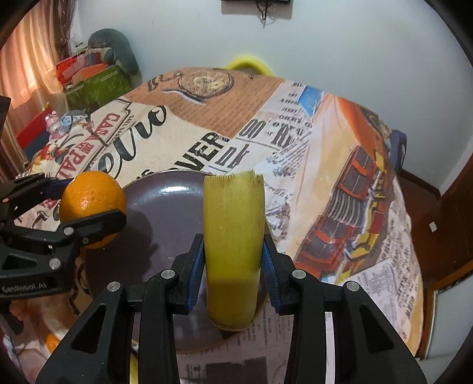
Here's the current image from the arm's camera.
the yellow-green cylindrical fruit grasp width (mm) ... 32
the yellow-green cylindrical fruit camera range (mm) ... 93
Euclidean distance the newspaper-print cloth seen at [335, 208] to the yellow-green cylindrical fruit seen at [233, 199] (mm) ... 170
